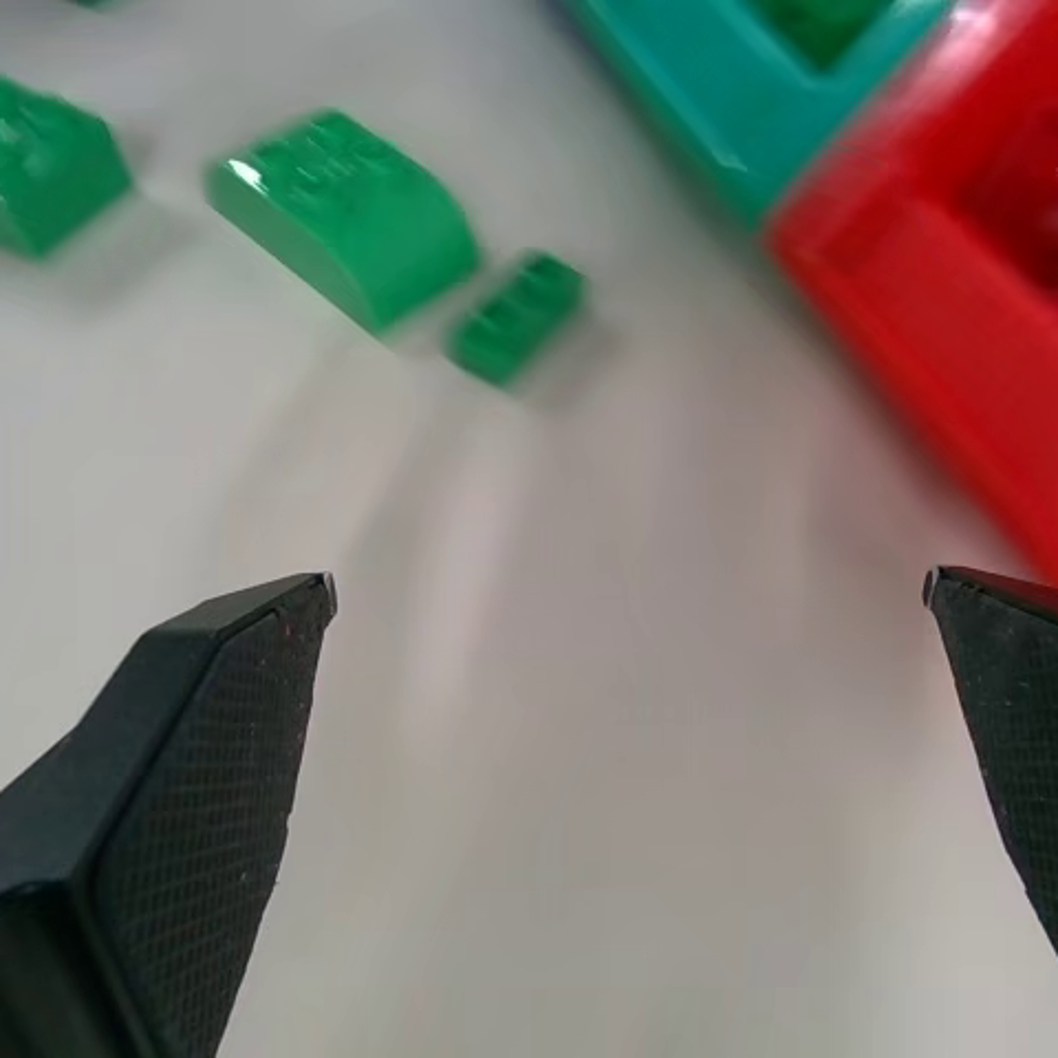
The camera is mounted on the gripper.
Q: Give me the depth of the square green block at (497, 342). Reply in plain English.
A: That's 0.190 m.
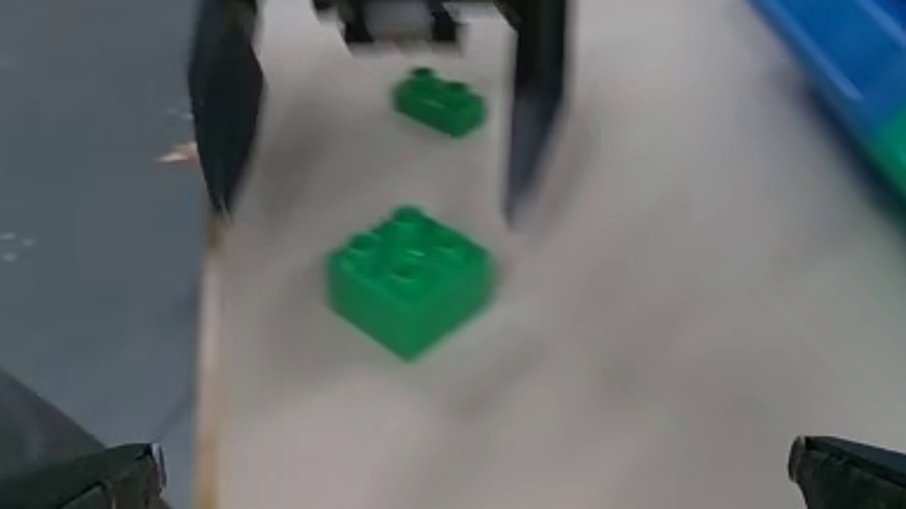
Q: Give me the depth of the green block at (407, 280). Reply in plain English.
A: That's 0.230 m.
